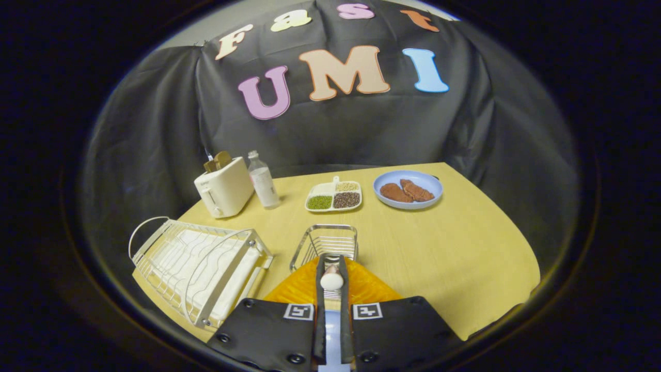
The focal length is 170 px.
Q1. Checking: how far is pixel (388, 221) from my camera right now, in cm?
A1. 36.0

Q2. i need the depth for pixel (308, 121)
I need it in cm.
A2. 68.9

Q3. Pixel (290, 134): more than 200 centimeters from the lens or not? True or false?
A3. False

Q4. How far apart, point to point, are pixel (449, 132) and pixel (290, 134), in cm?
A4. 71.1

